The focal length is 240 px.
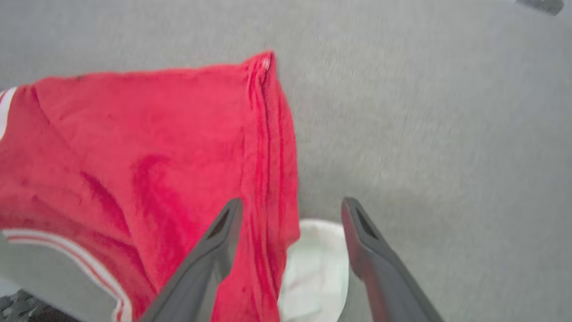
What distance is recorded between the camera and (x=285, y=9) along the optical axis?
0.27 metres

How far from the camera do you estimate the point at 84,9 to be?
0.28 metres

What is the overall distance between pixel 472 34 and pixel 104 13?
16.75 inches

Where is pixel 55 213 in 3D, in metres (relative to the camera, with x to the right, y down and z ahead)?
(-0.209, 0.047, 0.213)

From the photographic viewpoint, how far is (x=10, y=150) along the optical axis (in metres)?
0.23

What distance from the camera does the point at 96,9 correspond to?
0.28 metres

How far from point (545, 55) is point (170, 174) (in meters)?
0.43

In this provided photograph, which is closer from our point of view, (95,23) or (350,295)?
(350,295)

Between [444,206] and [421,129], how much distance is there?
2.91 inches

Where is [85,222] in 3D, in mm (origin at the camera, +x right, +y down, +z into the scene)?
(-176, 54, 209)

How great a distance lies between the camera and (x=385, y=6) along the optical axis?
27.6 centimetres

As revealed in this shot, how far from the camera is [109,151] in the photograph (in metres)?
0.22

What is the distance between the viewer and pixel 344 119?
23.4 centimetres

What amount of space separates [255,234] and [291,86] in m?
0.14

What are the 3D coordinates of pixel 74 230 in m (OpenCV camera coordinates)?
(-0.191, 0.063, 0.214)

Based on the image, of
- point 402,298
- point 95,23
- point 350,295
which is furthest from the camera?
point 95,23

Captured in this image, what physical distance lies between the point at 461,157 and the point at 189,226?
25.7 centimetres

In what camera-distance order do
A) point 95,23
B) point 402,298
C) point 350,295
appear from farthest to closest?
1. point 95,23
2. point 350,295
3. point 402,298

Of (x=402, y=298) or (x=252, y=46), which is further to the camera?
(x=252, y=46)

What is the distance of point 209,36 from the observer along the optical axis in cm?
26.0

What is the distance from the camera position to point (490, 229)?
0.21 metres

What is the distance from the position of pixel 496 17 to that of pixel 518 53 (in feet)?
0.17

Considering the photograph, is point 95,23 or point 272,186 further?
point 95,23
